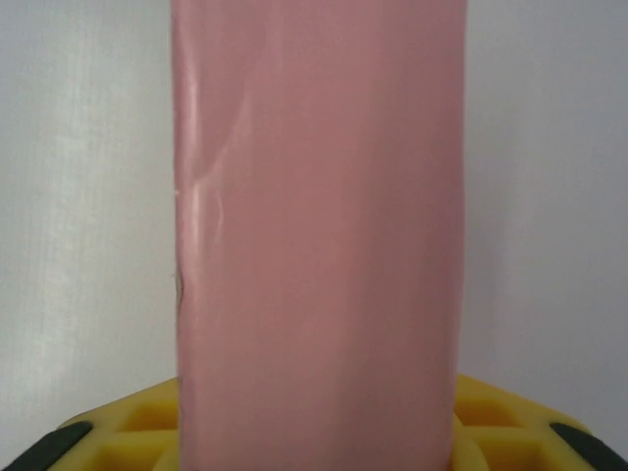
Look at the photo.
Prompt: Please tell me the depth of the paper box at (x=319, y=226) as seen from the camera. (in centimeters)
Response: 5.7 cm

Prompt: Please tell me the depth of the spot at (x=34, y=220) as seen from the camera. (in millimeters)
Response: 141 mm

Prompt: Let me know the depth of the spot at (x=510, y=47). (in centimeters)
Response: 15.6 cm

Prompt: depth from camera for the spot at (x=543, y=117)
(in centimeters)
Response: 15.9 cm

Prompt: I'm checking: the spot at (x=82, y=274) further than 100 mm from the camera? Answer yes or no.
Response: Yes

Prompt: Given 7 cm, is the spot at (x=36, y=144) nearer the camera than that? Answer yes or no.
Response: No

